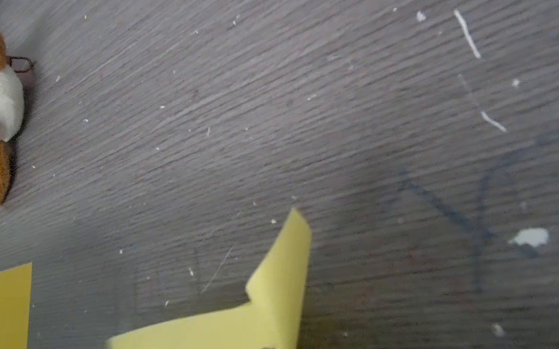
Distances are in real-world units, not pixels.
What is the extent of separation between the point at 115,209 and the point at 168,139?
0.047 metres

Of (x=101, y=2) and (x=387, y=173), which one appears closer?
(x=387, y=173)

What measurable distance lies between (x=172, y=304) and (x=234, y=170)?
0.193ft

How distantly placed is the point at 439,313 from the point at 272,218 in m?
0.062

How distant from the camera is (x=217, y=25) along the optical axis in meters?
0.172

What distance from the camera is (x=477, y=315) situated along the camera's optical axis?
0.322 feet

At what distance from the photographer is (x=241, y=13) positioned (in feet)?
0.538

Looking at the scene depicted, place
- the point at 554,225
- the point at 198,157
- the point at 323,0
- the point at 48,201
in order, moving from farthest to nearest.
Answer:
the point at 48,201 → the point at 198,157 → the point at 323,0 → the point at 554,225

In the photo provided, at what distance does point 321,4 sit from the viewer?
0.459 feet

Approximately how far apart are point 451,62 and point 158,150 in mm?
134

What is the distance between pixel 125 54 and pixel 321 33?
0.128 metres

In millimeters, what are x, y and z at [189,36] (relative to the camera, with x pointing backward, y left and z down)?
(-183, 43, -63)

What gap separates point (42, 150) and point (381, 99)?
229 mm

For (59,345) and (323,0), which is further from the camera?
(59,345)

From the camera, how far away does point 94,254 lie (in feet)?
0.663

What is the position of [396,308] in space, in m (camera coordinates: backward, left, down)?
(-0.110, -0.034, 0.036)

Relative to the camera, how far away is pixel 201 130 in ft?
0.553

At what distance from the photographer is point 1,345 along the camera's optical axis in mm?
244

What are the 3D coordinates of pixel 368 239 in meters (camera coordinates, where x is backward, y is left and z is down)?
(-0.118, -0.027, 0.018)

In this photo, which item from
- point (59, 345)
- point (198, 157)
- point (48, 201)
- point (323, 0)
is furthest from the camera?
point (48, 201)

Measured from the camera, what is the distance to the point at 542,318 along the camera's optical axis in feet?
0.295

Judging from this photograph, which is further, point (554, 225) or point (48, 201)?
point (48, 201)

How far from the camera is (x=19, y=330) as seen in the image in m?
0.234
